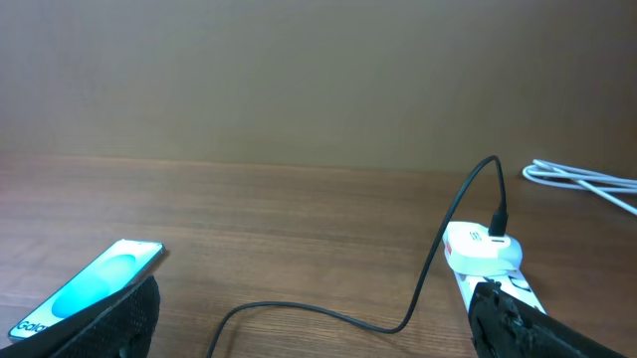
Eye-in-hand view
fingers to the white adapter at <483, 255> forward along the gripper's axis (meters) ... 0.19
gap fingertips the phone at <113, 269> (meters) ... 0.36
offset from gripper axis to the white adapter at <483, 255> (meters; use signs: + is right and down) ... +0.17, +0.13
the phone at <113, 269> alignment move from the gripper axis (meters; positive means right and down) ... -0.23, +0.17
